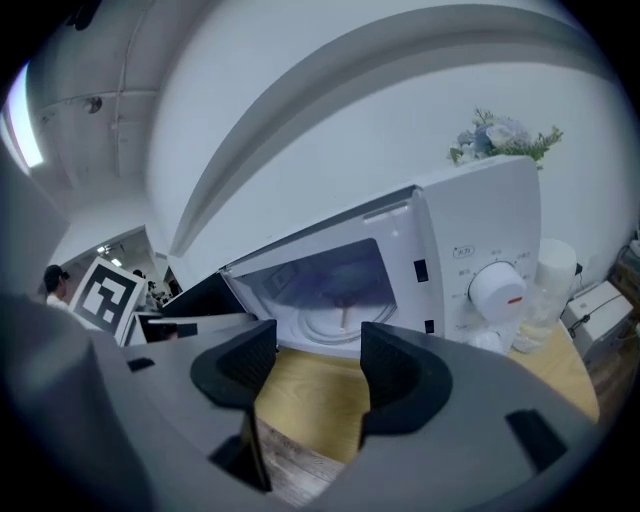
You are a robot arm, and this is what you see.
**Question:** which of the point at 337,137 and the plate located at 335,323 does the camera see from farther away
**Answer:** the point at 337,137

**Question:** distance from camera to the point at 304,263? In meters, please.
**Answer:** 0.501 metres

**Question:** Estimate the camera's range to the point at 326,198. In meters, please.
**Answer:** 0.594 metres

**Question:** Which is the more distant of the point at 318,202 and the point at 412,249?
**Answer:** the point at 318,202

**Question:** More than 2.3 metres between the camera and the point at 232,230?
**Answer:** no

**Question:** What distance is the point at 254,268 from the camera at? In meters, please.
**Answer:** 0.222 metres

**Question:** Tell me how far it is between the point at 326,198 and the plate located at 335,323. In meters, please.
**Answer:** 0.472 metres

